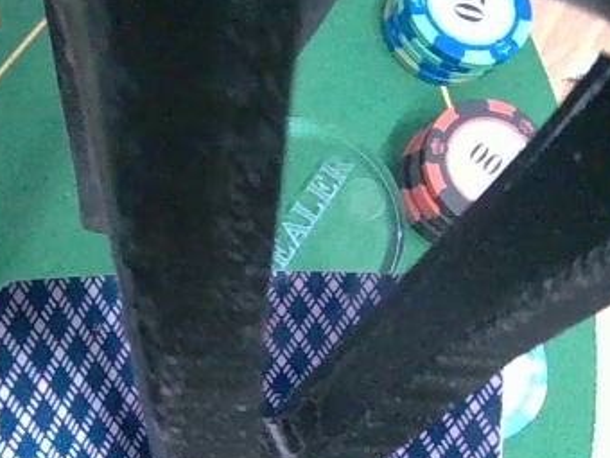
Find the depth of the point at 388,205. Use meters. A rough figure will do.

0.21m

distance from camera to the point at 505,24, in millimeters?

226mm

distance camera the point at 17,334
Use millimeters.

71mm

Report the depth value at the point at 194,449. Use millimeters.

60mm

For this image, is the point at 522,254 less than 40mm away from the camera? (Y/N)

N

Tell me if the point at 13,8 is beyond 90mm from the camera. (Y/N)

Y

